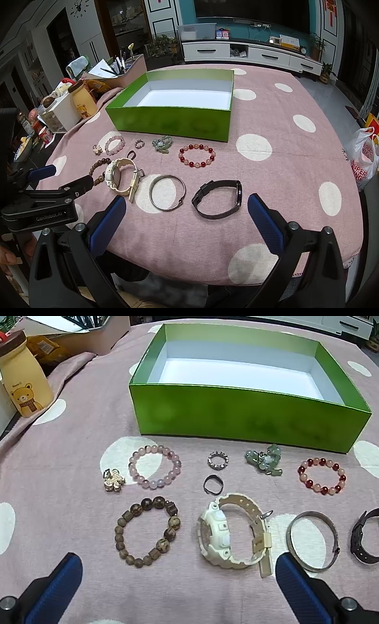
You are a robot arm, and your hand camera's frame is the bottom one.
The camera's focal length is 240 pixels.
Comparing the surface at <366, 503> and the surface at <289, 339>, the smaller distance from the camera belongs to the surface at <366, 503>.
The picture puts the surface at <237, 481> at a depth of 9.6 inches.
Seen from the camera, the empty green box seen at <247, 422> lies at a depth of 9.9 inches.
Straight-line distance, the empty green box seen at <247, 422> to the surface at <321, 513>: 5.0 inches.
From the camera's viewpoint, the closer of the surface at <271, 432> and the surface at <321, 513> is the surface at <321, 513>.
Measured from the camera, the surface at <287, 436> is 10.3 inches away.
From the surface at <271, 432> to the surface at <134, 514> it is 6.9 inches.
